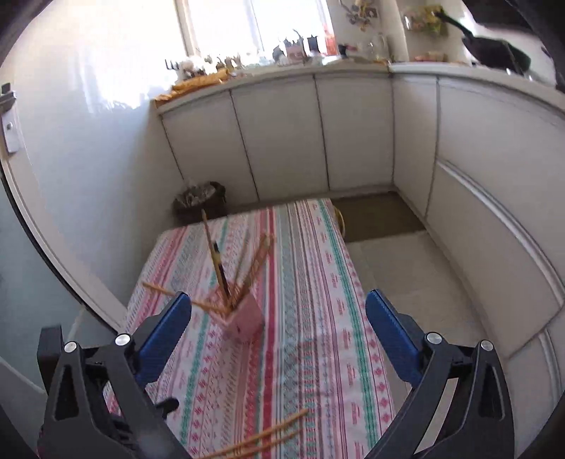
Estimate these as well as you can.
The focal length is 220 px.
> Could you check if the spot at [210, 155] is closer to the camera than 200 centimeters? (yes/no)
yes
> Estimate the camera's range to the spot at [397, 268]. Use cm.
79 centimeters
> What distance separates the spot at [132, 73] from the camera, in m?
0.61 meters
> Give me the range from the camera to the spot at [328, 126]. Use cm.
96 centimeters
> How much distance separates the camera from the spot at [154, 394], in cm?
29 centimeters
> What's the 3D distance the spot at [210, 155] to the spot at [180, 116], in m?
0.27 meters
